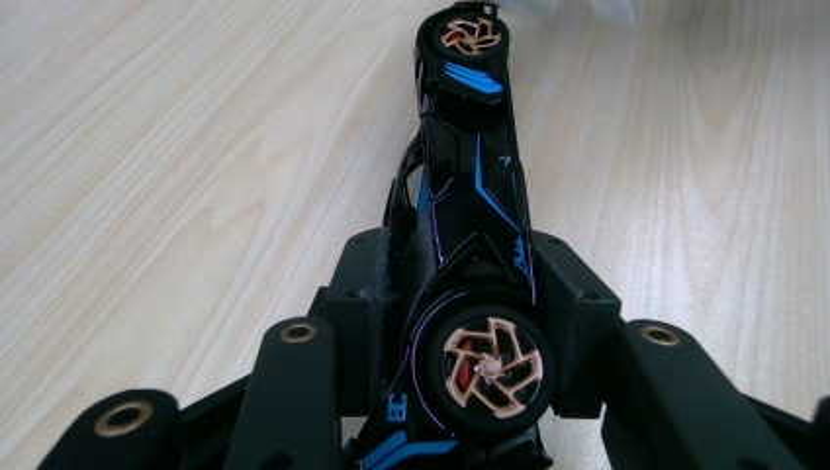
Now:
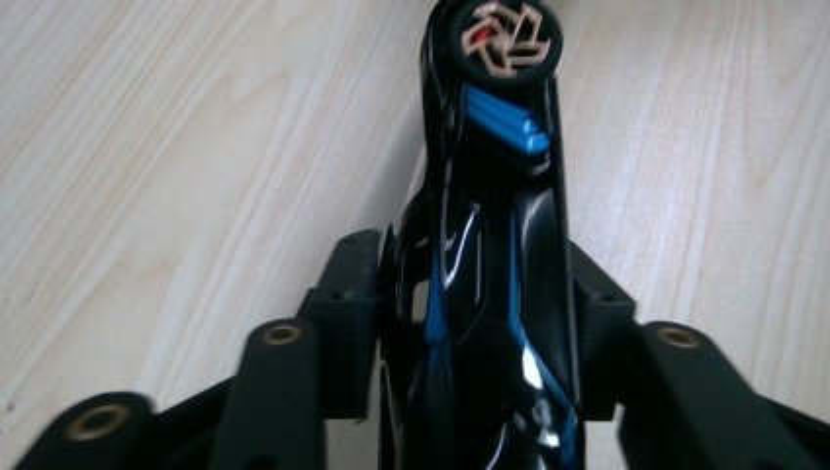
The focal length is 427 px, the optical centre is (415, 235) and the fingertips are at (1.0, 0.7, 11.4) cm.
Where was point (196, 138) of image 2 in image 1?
[172, 262]
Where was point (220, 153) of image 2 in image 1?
[192, 277]
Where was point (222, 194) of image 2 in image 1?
[189, 317]
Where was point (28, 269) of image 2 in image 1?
out of view
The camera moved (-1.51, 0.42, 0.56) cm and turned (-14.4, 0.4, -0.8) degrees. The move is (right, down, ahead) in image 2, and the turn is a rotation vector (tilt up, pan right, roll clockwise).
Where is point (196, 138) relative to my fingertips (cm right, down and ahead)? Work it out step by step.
Same point in image 1: (172, 262)
Lens distortion: small
Corrected for the turn = (172, 262) rotated by (14.4, -0.4, 0.8) degrees = (164, 150)
Shift in x = 164 - 196 = -32 px
Pixels from centre = 164 - 415 = -251 px
Depth = (focal length * move right - pixels from centre * move ahead) / shift = (427 * (-1.51) - (-251) * 0.56) / (-32) = (-644.77 - (-140.56)) / (-32) = -504.21 / (-32) = 15.8 cm
Right of the camera = (x - centre x) * depth / focal length = (196 - 415) * 15.8 / 427 = -8.1 cm
Down from the camera = (y - centre y) * depth / focal length = (138 - 235) * 15.8 / 427 = -3.6 cm
From the fingertips = (right, down, depth) - fingertips = (-8.1, -3.6, 15.8) - (1.0, 0.7, 11.4) = (-9.1, -4.3, 4.4) cm
Between the fingers? no
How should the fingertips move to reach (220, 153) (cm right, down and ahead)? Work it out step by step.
Same point in image 1: (192, 277)
Lens distortion: small
Corrected for the turn = (192, 277) rotated by (14.4, -0.4, 0.8) degrees = (187, 166)
Shift in x = 187 - 220 = -33 px
Pixels from centre = 187 - 415 = -228 px
Depth = (focal length * move right - pixels from centre * move ahead) / shift = (427 * (-1.51) - (-228) * 0.56) / (-33) = (-644.77 - (-127.68)) / (-33) = -517.09 / (-33) = 15.7 cm
Right of the camera = (x - centre x) * depth / focal length = (220 - 415) * 15.7 / 427 = -7.2 cm
Down from the camera = (y - centre y) * depth / focal length = (153 - 235) * 15.7 / 427 = -3.0 cm
From the fingertips = (right, down, depth) - fingertips = (-7.2, -3.0, 15.7) - (1.0, 0.7, 11.4) = (-8.2, -3.7, 4.3) cm
Between the fingers? no
